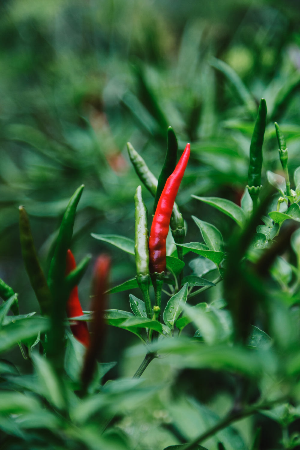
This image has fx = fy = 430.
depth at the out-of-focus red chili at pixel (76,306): 0.19 m
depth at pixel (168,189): 0.18 m
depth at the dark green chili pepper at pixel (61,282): 0.14 m
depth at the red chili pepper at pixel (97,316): 0.14 m
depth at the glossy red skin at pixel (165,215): 0.18 m
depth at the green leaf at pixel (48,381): 0.14 m
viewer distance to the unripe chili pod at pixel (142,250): 0.18 m
